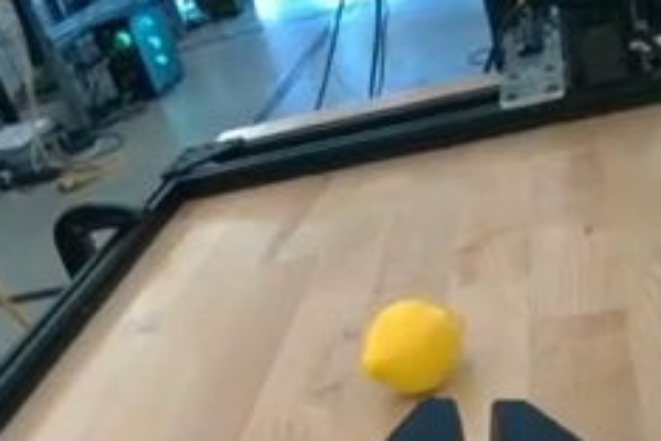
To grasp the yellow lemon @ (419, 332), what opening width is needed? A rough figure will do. 4 centimeters.
